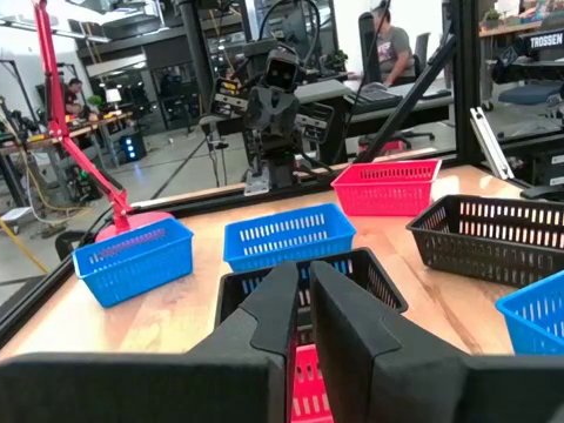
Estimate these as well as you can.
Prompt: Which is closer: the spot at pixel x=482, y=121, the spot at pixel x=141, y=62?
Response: spot at pixel x=482, y=121

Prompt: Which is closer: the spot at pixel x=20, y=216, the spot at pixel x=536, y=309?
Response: spot at pixel x=536, y=309

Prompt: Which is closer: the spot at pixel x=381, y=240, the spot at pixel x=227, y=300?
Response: spot at pixel x=227, y=300

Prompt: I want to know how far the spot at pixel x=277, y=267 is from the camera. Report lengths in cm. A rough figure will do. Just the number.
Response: 10

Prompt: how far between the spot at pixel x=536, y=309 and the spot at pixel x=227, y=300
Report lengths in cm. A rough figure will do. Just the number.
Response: 26

